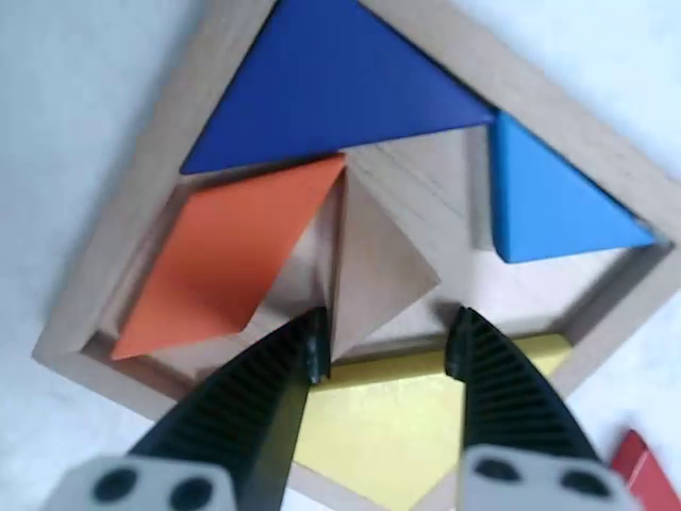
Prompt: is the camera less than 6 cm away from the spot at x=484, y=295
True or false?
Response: False.

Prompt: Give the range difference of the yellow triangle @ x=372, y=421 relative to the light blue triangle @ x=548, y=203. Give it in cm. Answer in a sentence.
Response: The yellow triangle @ x=372, y=421 is farther by 2.2 cm.

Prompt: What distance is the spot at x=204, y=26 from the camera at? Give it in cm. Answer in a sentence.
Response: That's 9.6 cm.

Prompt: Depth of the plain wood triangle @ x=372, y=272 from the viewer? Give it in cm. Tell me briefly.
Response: About 11.8 cm.

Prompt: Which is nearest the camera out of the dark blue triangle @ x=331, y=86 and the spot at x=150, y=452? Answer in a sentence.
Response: That would be the spot at x=150, y=452.

